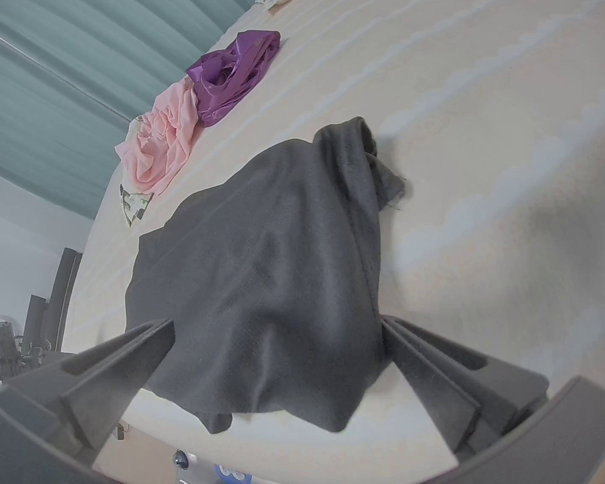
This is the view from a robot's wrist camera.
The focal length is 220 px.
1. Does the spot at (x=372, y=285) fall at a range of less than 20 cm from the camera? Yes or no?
Yes.
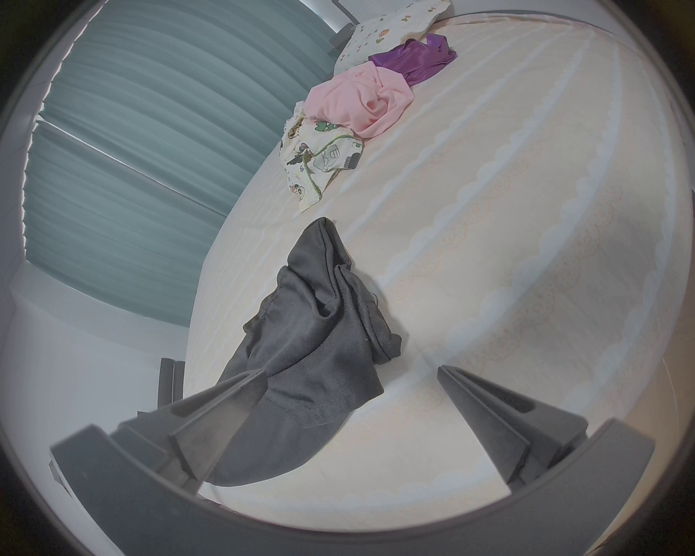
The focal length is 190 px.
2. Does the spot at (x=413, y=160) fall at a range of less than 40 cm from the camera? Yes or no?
Yes.
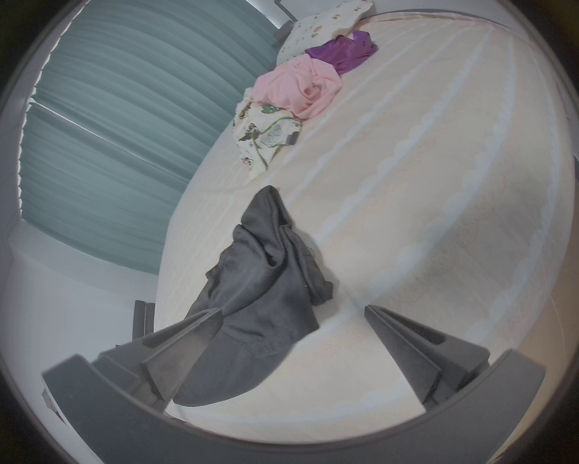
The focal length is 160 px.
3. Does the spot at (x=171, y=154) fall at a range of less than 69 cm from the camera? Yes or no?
No.
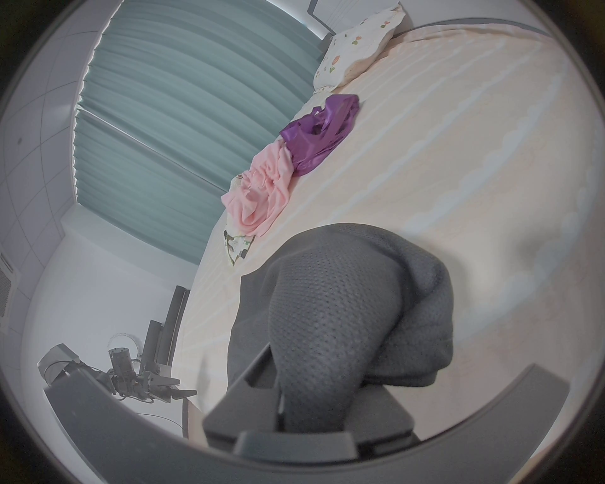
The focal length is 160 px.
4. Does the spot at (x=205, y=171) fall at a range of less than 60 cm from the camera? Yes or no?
No.
